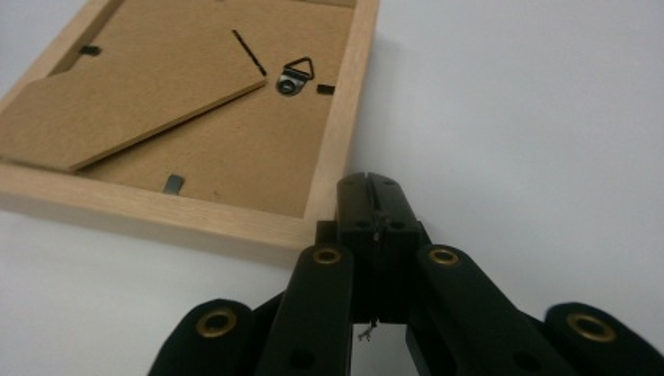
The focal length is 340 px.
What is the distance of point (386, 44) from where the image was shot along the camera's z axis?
0.573ft

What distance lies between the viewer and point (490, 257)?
0.399 feet

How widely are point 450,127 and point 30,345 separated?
0.171m

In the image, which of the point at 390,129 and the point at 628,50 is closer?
the point at 390,129

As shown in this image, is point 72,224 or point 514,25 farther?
point 514,25

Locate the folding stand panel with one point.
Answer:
[133,101]

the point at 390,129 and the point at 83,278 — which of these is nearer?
the point at 83,278

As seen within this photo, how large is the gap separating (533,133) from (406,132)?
0.056 meters

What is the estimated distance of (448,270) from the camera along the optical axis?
65 millimetres

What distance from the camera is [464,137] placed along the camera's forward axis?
0.147 m

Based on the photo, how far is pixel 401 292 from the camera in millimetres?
75

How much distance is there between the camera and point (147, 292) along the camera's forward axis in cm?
11.6

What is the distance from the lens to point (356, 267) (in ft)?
0.242

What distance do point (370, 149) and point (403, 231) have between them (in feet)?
0.251

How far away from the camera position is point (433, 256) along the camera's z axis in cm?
6.9

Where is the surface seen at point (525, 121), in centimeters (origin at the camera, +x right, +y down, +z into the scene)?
(8.7, -3.0, 15.1)

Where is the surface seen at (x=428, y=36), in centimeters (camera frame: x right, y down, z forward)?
(5.1, -7.9, 17.8)

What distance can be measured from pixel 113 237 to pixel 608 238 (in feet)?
0.600
